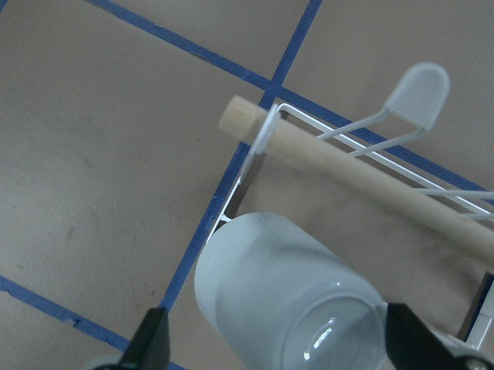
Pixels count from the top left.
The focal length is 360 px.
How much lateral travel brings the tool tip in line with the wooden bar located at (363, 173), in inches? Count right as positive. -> 1.0
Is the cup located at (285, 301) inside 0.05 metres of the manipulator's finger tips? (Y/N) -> Y.
